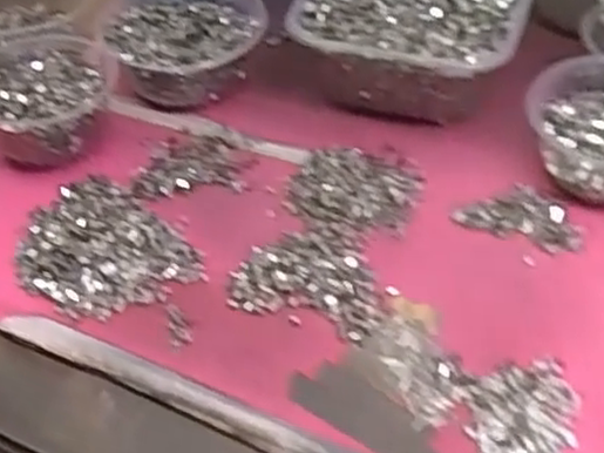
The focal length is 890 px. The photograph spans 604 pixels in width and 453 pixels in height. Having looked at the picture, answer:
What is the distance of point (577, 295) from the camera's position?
57.2 cm

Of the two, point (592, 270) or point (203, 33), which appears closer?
point (592, 270)

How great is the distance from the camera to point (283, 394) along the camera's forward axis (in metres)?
0.526

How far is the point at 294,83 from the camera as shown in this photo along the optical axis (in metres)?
0.732

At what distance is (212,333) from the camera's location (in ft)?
1.841

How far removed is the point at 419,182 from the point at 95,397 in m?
0.278

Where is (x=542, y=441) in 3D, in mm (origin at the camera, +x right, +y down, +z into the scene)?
(134, 120, 500)

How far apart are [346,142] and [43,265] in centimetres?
24.6

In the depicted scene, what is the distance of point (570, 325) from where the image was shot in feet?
1.815

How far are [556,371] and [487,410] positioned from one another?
0.175 ft

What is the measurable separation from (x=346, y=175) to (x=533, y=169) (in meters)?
0.132

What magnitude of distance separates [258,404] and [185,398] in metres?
0.046

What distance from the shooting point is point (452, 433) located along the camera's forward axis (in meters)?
0.506

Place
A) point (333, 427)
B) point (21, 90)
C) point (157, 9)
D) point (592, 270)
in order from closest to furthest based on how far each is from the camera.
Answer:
point (333, 427) → point (592, 270) → point (21, 90) → point (157, 9)

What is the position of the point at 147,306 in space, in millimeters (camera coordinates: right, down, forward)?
(-101, 52, 577)

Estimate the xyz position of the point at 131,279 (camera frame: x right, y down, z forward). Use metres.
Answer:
(-0.113, 0.036, 0.590)

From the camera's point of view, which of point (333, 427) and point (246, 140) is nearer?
point (333, 427)

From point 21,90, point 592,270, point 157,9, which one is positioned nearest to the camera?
point 592,270

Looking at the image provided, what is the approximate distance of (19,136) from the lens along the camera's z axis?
2.163 feet

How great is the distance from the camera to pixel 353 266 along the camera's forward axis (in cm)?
59.2

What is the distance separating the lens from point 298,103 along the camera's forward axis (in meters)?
0.723

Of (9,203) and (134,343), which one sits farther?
(9,203)

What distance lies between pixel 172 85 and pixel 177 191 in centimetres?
10.1
